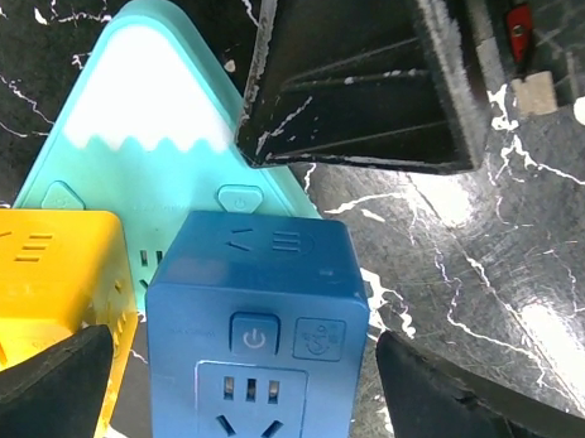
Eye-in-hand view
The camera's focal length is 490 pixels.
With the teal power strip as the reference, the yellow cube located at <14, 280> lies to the left in the picture.
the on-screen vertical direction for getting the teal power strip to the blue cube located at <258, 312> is down
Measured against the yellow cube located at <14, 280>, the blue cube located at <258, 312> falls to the right in the image.
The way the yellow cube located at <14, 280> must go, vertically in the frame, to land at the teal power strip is up.
